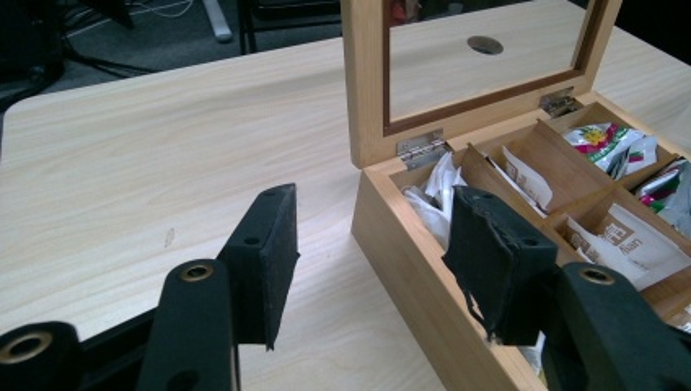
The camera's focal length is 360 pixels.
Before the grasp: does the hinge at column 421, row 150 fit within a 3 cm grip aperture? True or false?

true

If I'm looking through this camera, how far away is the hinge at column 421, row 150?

23.6 cm

